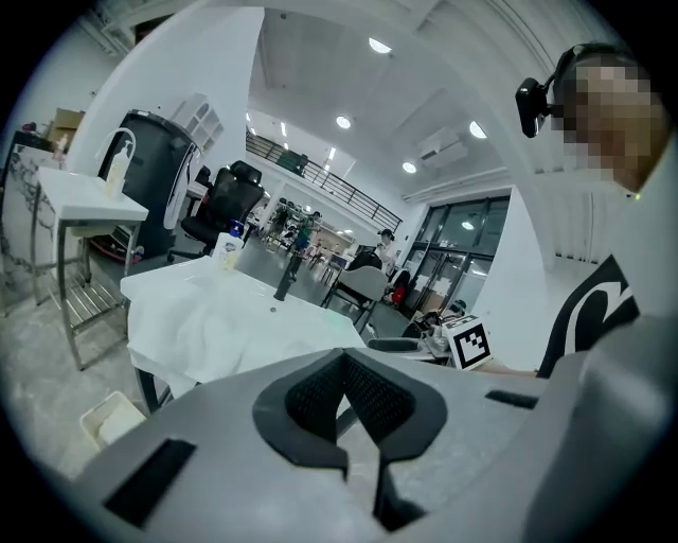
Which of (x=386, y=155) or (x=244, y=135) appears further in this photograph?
(x=386, y=155)

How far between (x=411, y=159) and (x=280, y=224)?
212.84 inches

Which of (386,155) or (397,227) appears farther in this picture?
(397,227)

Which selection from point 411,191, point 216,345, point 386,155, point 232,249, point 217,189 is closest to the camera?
point 216,345

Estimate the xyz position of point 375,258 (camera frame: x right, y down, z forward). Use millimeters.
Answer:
(330, -101, 1499)

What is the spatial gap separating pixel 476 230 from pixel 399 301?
324.8 centimetres

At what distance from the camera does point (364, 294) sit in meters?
1.464

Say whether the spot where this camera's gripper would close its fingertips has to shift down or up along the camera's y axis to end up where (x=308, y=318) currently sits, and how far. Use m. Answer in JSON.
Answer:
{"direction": "down", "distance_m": 0.138}

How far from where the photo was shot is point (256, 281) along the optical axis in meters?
0.614

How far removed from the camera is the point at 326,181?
5893mm

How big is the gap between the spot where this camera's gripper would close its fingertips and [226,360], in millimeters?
274

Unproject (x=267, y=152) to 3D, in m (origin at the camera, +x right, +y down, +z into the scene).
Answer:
(-2.904, -4.629, 5.207)

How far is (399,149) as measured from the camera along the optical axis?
484.4 centimetres

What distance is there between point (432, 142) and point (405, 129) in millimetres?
1051

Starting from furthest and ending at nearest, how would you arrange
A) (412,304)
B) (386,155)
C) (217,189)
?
(386,155), (412,304), (217,189)

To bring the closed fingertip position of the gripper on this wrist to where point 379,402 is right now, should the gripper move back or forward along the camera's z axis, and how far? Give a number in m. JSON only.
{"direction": "back", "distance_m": 0.044}

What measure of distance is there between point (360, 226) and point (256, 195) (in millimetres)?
5315

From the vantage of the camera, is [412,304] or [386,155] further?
[386,155]

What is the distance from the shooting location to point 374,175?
6134 mm

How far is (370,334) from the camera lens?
2112 millimetres

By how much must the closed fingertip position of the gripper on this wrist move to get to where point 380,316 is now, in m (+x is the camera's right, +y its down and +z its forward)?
(0.865, 0.989, 3.250)

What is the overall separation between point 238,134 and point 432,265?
6.492 meters

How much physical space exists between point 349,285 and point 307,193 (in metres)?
5.365

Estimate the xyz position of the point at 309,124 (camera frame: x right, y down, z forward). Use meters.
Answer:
(-1.146, -5.349, 4.699)

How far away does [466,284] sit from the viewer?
11.590 ft

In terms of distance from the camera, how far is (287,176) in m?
5.442

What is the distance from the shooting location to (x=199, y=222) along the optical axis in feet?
3.497
